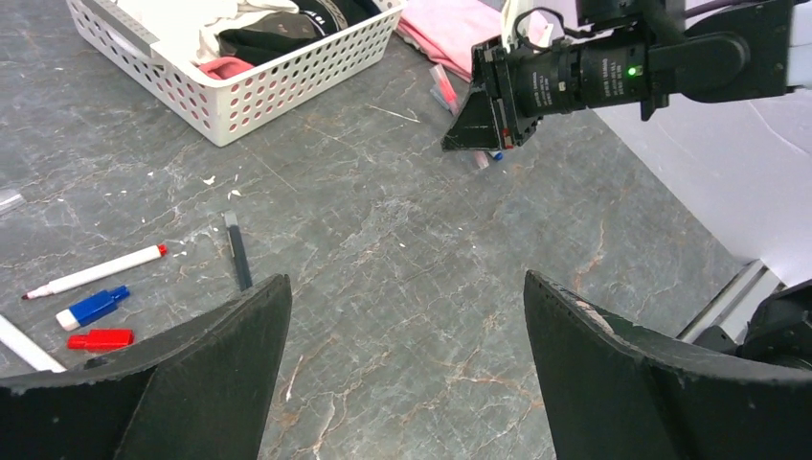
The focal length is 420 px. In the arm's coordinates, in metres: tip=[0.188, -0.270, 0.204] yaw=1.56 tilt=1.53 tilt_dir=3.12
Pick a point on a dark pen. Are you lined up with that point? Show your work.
Dark pen: at (237, 249)
Going straight down, the gripper lands at: (319, 411)
Offset right in the picture ≈ -0.081 m
Offset up in the picture ≈ 0.115 m
Picture right, in the arm's axes = (cos(yaw), sin(yaw)) = (cos(1.56), sin(1.56)) = (0.011, 1.000)
Picture up, in the arm's axes = (-sin(yaw), cos(yaw)) = (-1.000, 0.011)
Move = offset right * picture right + offset up * picture up = -0.081 * (0.011, 1.000) + 0.115 * (-1.000, 0.011) = (-0.116, -0.080) m
Target = tip + move = (0.188, -0.270) + (-0.116, -0.080) = (0.072, -0.350) m
Distance to move = sqrt((-0.116)^2 + (-0.080)^2) = 0.141 m
Lined up (within 0.02 m)? 0.141 >= 0.02, so no
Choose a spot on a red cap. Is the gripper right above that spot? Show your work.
Red cap: at (102, 339)
Going straight down, the gripper lands at: (319, 411)
Offset right in the picture ≈ -0.144 m
Offset up in the picture ≈ 0.028 m
Picture right, in the arm's axes = (cos(yaw), sin(yaw)) = (cos(1.56), sin(1.56)) = (0.011, 1.000)
Picture up, in the arm's axes = (-sin(yaw), cos(yaw)) = (-1.000, 0.011)
Move = offset right * picture right + offset up * picture up = -0.144 * (0.011, 1.000) + 0.028 * (-1.000, 0.011) = (-0.030, -0.144) m
Target = tip + move = (0.188, -0.270) + (-0.030, -0.144) = (0.158, -0.414) m
Distance to move = sqrt((-0.030)^2 + (-0.144)^2) = 0.147 m
Lined up (within 0.02 m)? 0.147 >= 0.02, so no
